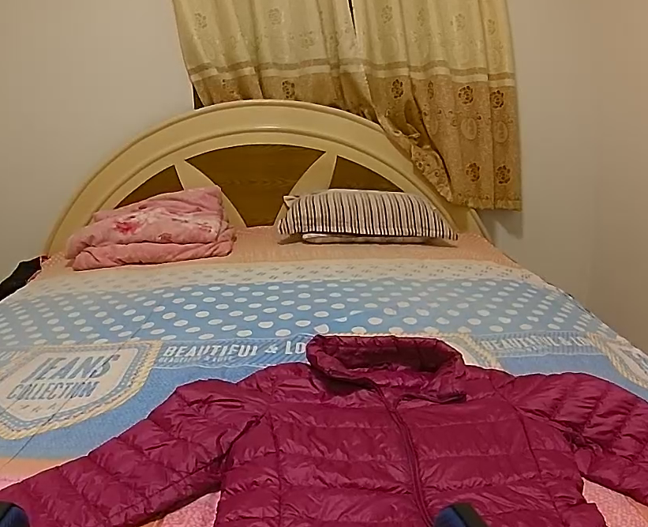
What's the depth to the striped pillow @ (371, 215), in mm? 1723 millimeters
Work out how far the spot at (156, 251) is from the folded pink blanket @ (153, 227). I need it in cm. 10 centimeters
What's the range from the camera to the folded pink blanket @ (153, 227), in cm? 155 centimeters
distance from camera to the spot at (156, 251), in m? 1.51 meters
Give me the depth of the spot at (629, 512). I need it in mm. 409 millimeters
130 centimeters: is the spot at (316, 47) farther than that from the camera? Yes
